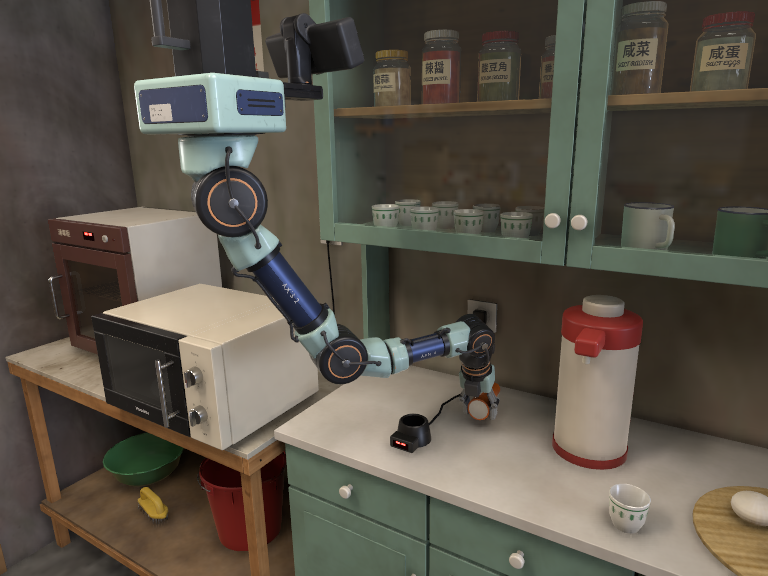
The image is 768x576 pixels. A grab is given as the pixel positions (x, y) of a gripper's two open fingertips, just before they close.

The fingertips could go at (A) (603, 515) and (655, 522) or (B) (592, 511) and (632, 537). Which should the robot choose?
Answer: A

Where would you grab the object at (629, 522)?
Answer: [[600, 511], [656, 525]]

